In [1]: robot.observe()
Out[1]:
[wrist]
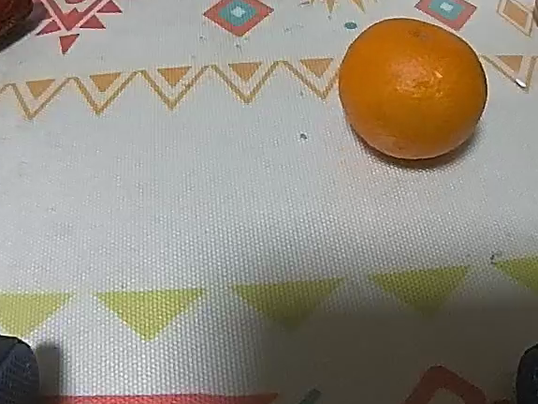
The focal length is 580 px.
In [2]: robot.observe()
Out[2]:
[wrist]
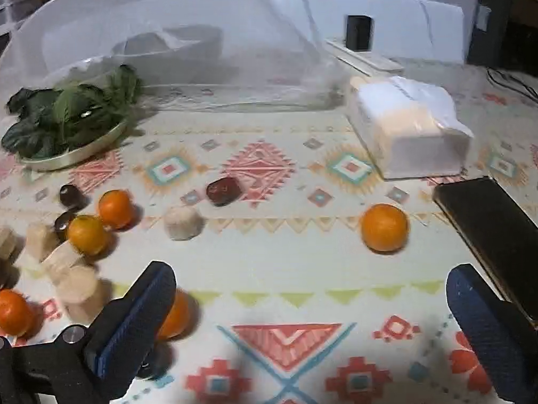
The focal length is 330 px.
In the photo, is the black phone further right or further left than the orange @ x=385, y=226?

right

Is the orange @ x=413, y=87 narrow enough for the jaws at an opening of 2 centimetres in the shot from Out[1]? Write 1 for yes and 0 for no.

0

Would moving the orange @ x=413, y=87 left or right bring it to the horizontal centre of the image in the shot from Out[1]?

left

